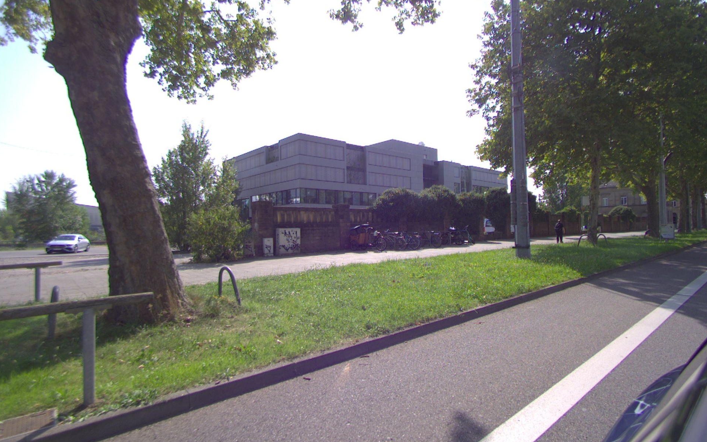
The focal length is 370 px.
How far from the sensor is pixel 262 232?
16428mm

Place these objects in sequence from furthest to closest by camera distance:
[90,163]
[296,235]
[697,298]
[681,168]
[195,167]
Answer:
[681,168], [195,167], [296,235], [697,298], [90,163]

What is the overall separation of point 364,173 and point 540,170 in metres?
34.6

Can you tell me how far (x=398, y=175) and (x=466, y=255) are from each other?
203 ft

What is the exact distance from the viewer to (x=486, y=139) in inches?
752

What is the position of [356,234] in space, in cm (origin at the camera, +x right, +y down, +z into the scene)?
(15, 70, 1912)

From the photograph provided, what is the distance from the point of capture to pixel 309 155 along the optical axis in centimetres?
5980

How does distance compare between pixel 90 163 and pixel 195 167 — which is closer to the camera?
pixel 90 163

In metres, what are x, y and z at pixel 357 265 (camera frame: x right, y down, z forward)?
(0.13, 1.28, 11.15)

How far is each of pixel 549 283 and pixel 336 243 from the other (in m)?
12.4

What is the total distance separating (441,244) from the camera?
20844mm

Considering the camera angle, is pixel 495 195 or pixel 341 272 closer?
pixel 341 272

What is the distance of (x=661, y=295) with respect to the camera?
726 centimetres

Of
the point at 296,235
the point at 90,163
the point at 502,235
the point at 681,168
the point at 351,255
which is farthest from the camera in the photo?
the point at 681,168

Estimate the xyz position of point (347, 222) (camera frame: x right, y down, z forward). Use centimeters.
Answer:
(-35, 8, 1977)

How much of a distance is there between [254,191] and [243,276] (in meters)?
62.8

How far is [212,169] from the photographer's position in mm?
25839

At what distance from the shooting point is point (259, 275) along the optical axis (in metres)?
9.45

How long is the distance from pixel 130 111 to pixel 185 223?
9953 mm

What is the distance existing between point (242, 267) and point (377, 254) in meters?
6.05

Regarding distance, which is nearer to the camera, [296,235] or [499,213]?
[296,235]

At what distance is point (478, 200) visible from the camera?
2852 cm

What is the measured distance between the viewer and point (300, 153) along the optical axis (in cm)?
5880
